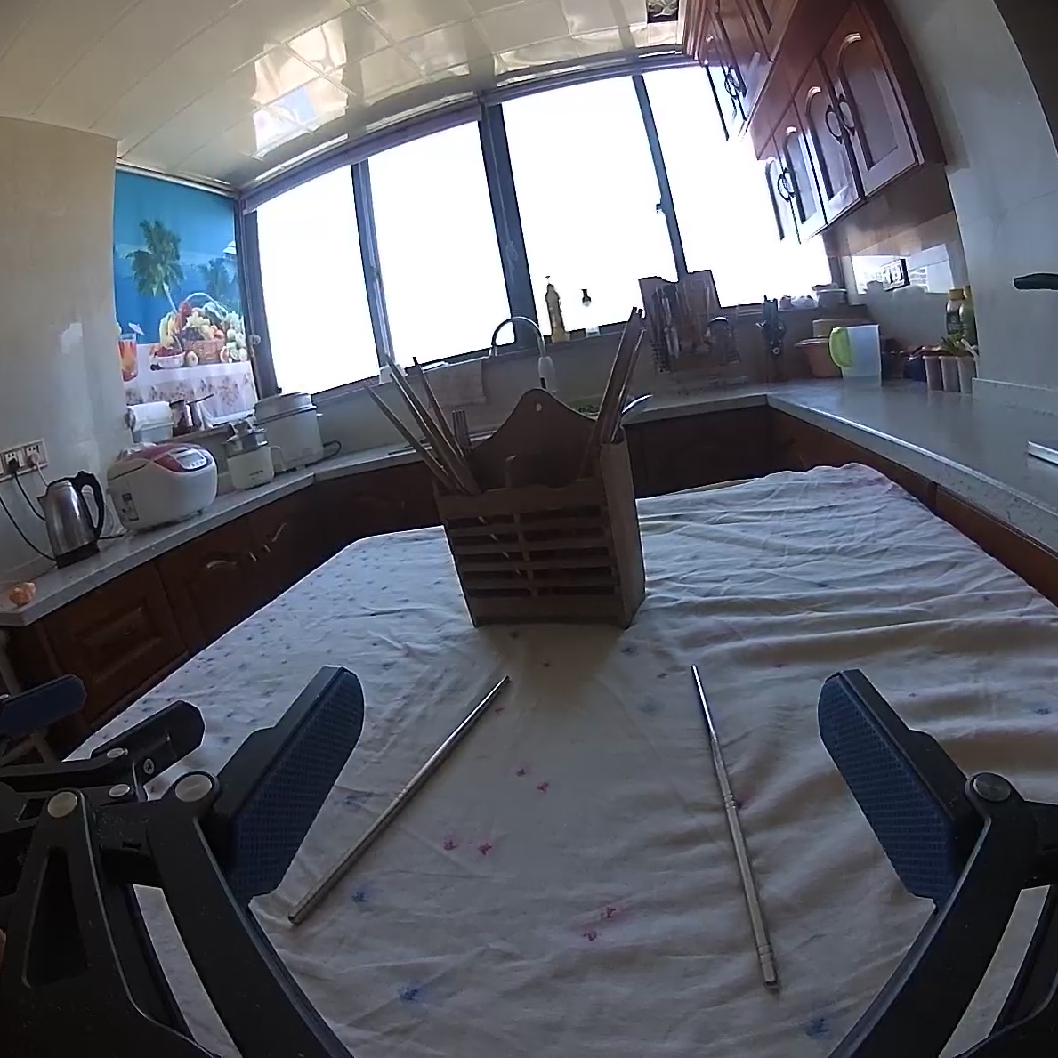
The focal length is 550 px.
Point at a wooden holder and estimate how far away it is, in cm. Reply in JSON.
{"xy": [548, 553], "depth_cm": 41.4}
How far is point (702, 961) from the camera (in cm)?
13.9
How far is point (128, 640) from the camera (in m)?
0.840
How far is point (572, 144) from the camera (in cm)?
193.3
